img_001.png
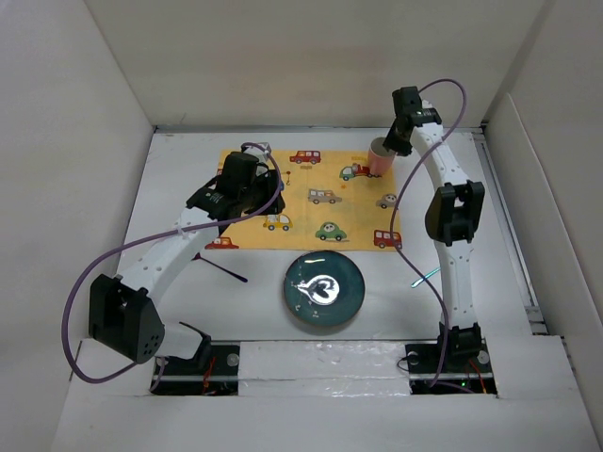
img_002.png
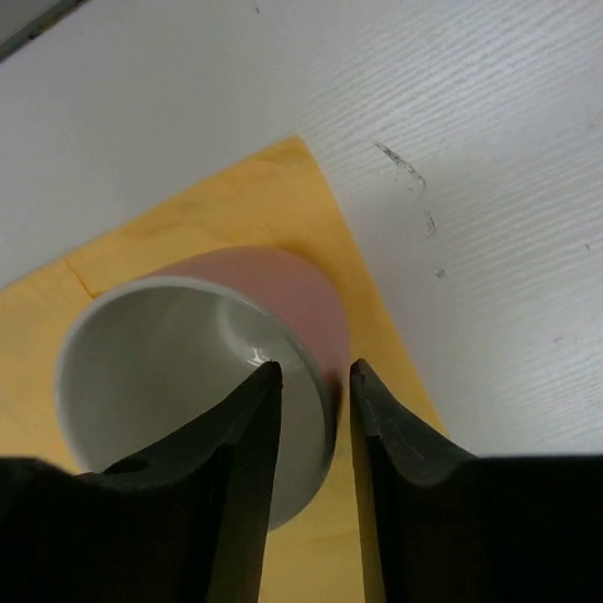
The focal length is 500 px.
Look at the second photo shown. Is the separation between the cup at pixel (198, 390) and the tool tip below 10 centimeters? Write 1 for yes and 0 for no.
1
